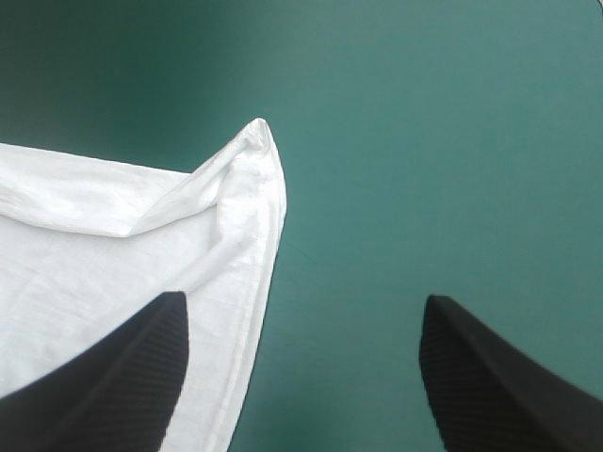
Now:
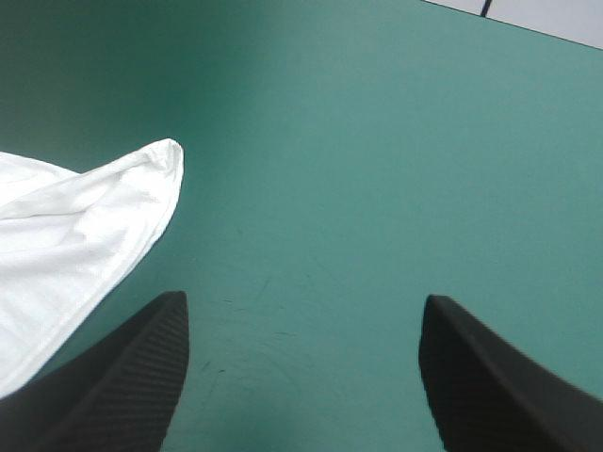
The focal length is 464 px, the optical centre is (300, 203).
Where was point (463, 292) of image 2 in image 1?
[439, 250]
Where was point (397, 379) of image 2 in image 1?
[381, 345]
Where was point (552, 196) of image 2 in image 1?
[522, 141]
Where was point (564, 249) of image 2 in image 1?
[539, 192]
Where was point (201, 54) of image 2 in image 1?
[148, 49]
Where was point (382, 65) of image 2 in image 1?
[334, 33]
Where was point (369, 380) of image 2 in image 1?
[354, 351]
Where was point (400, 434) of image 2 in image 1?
[391, 399]
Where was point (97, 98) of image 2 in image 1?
[49, 110]
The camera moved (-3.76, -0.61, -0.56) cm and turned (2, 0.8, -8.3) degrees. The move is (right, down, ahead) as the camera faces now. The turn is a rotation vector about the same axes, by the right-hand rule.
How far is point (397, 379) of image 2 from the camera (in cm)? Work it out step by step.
Same point in image 1: (381, 345)
Lens distortion: small
Without the rotation = (381, 345) rotated by (-2, -0.8, 8.3) degrees = (353, 372)
Shift in x = 353 - 397 = -44 px
Pixels from centre = 353 - 300 = 53 px
Depth = (focal length * move right - pixels from centre * move ahead) / shift = (464 * (-3.76) - 53 * (-0.56)) / (-44) = (-1744.64 - (-29.68)) / (-44) = -1714.96 / (-44) = 39.0 cm
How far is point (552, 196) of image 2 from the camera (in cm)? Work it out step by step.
Same point in image 1: (522, 141)
Lens distortion: small
Without the rotation = (522, 141) rotated by (-2, -0.8, 8.3) degrees = (519, 190)
Shift in x = 519 - 552 = -33 px
Pixels from centre = 519 - 300 = 219 px
Depth = (focal length * move right - pixels from centre * move ahead) / shift = (464 * (-3.76) - 219 * (-0.56)) / (-33) = (-1744.64 - (-122.64)) / (-33) = -1622 / (-33) = 49.2 cm
